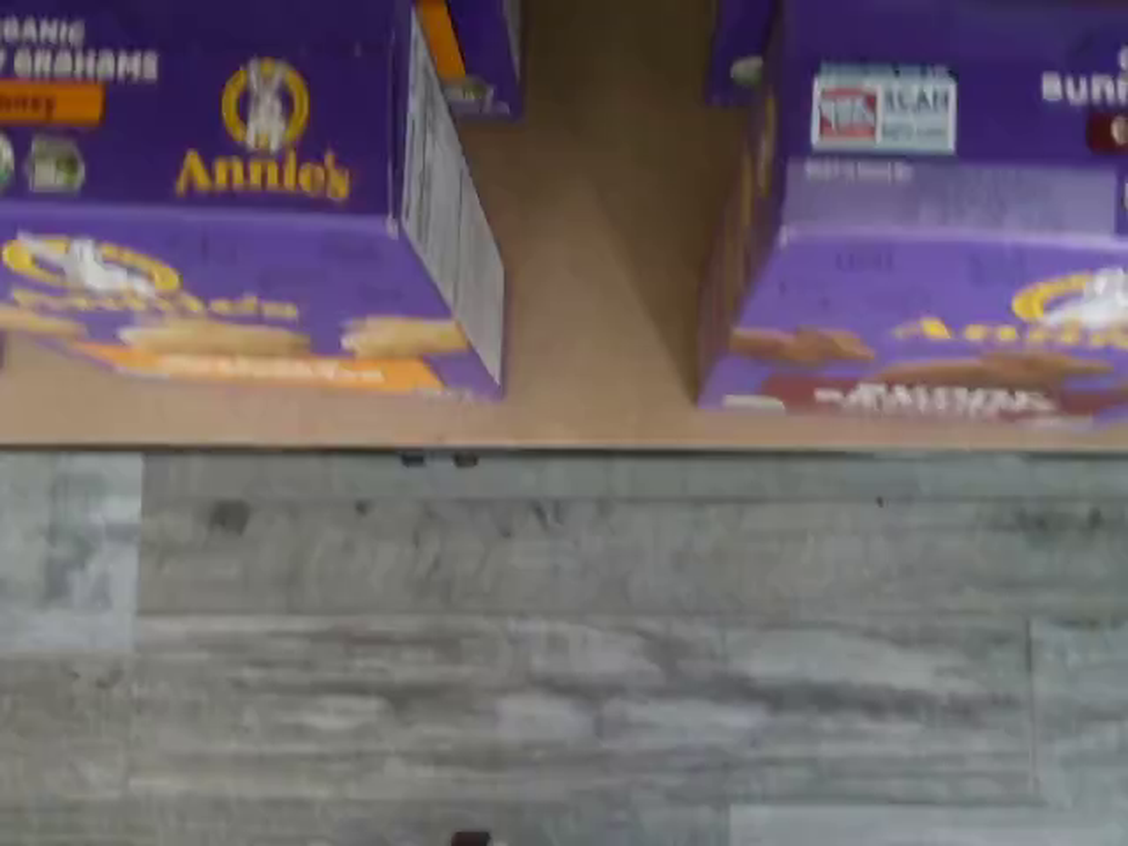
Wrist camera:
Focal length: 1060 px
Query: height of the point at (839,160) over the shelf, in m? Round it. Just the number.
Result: 0.20
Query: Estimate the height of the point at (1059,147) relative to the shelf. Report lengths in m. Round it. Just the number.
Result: 0.20
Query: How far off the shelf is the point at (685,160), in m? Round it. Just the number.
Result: 0.00
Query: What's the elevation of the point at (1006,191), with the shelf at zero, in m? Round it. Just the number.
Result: 0.20
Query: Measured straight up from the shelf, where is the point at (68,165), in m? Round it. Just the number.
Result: 0.20
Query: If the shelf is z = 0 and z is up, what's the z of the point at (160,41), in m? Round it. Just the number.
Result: 0.20
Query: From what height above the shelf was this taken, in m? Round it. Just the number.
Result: 0.39
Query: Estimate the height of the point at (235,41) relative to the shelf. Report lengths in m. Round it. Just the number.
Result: 0.20
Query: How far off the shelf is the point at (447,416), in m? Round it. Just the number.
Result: 0.00
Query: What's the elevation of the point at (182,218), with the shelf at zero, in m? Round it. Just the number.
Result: 0.20
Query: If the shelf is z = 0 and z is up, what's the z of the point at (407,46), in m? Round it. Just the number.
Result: 0.20
